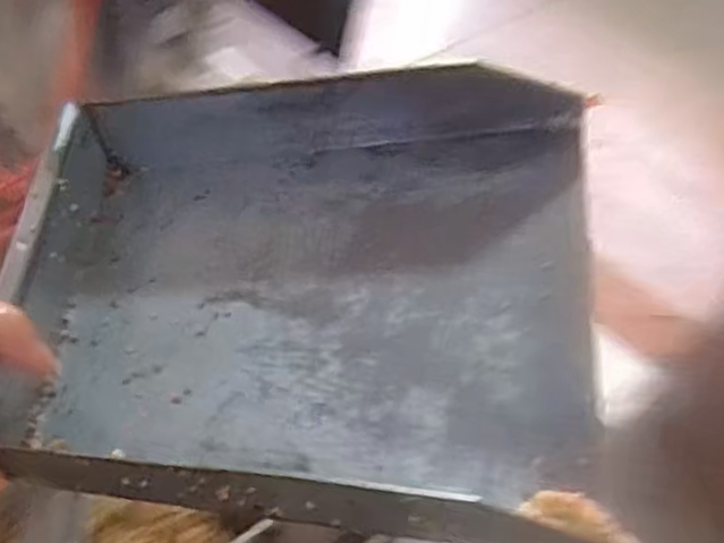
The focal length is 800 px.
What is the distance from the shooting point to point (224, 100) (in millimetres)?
419

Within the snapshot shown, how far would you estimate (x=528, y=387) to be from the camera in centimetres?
35.4

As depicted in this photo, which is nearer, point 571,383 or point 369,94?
point 571,383

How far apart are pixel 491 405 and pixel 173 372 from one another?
14.6cm

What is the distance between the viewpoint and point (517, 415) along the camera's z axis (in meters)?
0.35

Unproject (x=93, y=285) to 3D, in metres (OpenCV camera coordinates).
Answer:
(-0.146, 0.007, 0.419)

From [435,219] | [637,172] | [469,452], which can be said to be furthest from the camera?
[637,172]

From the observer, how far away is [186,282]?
0.41 m

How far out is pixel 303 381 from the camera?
369mm

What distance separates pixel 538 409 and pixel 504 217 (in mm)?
102

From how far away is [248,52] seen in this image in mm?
1379

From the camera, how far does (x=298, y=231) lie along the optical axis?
416mm

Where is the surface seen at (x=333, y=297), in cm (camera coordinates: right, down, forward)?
(-1.5, 1.3, 39.3)

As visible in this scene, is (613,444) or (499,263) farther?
(613,444)

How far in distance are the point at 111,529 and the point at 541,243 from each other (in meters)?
0.76

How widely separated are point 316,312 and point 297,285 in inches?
0.79

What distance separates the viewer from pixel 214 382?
0.37 metres

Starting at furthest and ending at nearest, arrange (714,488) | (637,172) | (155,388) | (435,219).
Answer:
(637,172) → (714,488) → (435,219) → (155,388)

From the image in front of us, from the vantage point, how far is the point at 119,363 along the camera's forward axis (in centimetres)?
38.7

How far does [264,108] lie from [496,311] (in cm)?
15.6

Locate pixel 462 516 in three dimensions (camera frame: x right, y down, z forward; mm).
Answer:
(35, 90, 302)
